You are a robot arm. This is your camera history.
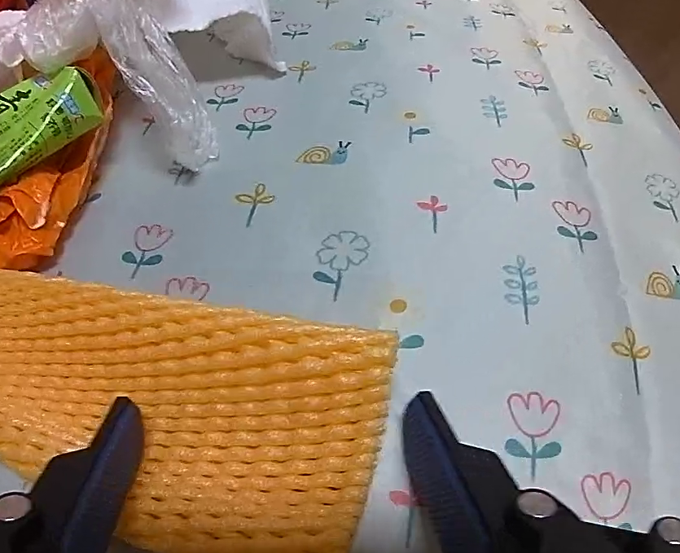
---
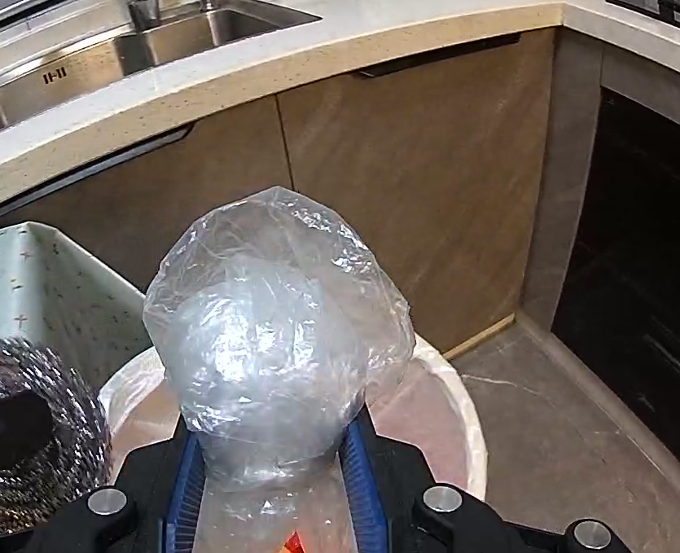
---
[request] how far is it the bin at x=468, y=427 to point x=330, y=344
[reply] 19.0 centimetres.
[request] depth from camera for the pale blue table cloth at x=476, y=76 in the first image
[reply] 22.9 centimetres.
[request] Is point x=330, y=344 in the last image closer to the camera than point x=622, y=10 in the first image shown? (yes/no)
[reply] Yes.
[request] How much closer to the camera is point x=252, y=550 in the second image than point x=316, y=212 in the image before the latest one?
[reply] 6.6 centimetres.
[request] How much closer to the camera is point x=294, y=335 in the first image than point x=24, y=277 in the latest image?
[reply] 25.9 centimetres.
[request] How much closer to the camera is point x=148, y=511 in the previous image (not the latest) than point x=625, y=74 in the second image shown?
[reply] 54.5 centimetres.
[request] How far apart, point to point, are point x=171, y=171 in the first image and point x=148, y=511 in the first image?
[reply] 13.7 centimetres.
